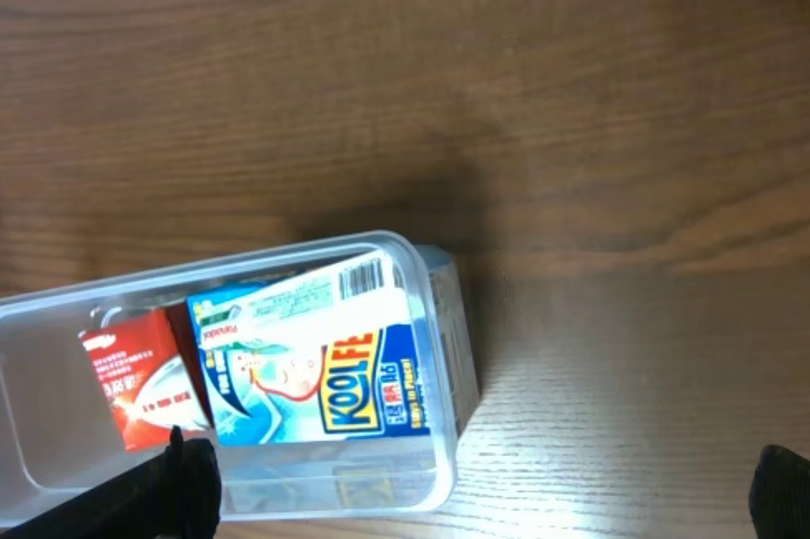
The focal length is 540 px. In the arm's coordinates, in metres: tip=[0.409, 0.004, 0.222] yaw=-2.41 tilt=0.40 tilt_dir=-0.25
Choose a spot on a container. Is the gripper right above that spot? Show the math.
Container: at (40, 443)
Going straight down, the gripper lands at: (575, 310)
Error right in the image ≈ -0.348 m
Error up in the image ≈ -0.096 m
Image right, in the arm's axes = (cos(yaw), sin(yaw)) = (cos(-2.41), sin(-2.41)) = (-0.744, -0.668)
Image up, in the arm's axes = (-sin(yaw), cos(yaw)) = (0.668, -0.744)
Move = error right × image right + error up × image up = -0.348 × (-0.744, -0.668) + (-0.096) × (0.668, -0.744) = (0.195, 0.304) m
Target = tip + move = (0.409, 0.004) + (0.195, 0.304) = (0.604, 0.308) m
Distance to move = √(0.195² + 0.304²) = 0.361 m
Lined up (within 0.02 m)? 0.361 ≥ 0.02, so no
